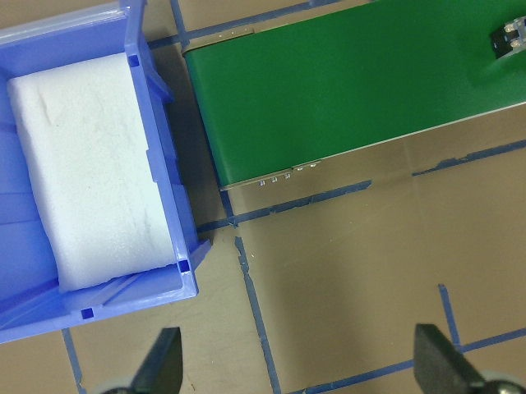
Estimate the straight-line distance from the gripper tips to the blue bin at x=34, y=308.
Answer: 35.6 cm.
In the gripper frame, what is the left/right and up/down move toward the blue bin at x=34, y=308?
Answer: Left by 25.6 cm, down by 8.4 cm.
